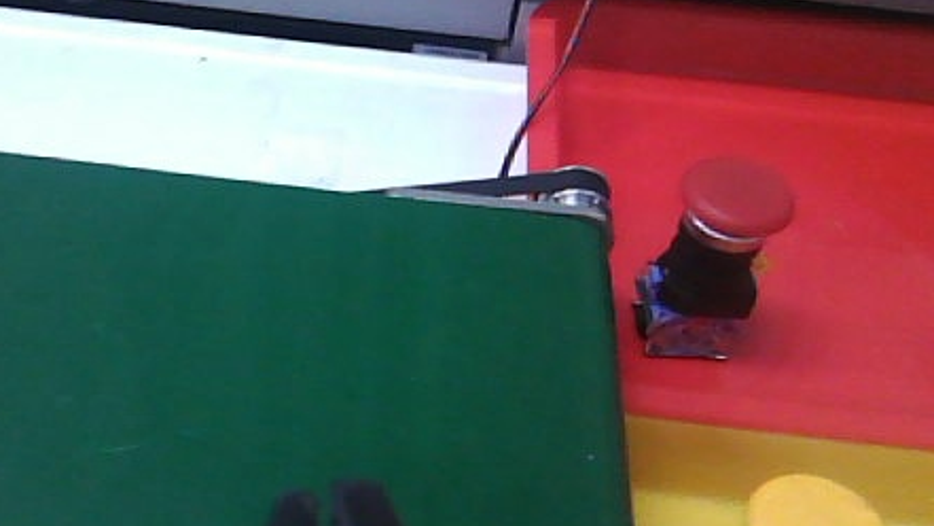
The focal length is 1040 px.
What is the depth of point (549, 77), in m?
0.477
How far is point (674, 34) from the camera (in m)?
0.512
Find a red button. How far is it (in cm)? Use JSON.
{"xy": [738, 198], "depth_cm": 35.7}
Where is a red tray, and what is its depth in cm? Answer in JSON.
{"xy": [873, 342], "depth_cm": 41.7}
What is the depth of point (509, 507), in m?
0.284
